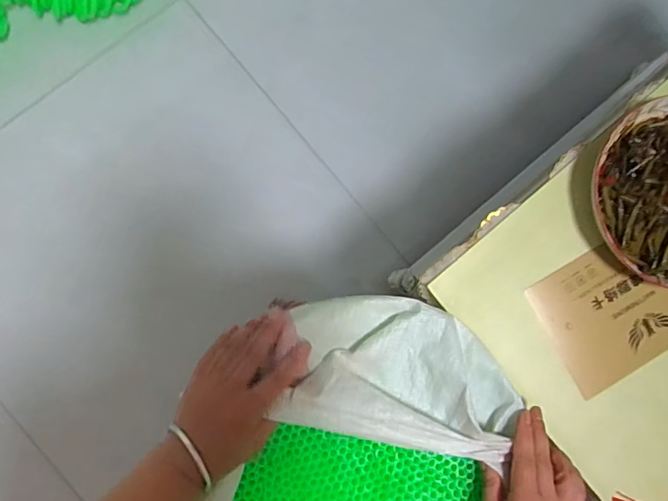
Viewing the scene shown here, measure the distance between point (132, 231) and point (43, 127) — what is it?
0.28 m

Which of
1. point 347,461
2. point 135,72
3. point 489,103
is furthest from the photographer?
point 135,72

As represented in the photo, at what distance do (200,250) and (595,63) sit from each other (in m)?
0.91

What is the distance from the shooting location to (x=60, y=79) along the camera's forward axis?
1.07 meters

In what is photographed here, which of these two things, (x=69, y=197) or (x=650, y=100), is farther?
(x=69, y=197)

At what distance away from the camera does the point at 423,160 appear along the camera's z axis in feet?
3.33

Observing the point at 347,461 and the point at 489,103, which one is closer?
the point at 347,461

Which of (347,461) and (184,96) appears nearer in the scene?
(347,461)

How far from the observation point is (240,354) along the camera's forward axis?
445mm

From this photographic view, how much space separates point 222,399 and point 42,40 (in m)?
1.00

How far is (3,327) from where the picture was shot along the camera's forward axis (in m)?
1.06

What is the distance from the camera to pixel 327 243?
41.89 inches

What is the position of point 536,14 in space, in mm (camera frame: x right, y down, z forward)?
(387, -451, 883)

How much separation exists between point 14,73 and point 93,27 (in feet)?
0.62

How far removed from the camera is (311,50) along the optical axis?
108.4 centimetres

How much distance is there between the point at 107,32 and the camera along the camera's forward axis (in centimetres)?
106.3

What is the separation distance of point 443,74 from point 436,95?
4.4 cm

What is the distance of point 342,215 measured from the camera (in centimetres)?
106.6

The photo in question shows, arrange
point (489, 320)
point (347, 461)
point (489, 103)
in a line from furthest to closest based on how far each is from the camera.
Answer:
point (489, 103) > point (489, 320) > point (347, 461)

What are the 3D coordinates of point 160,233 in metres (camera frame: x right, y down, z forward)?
(-0.377, -0.037, 1.086)

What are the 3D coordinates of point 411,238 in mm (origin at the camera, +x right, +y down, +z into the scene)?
(164, -25, 1001)

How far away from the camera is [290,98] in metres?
1.09

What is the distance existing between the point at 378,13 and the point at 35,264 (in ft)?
3.01
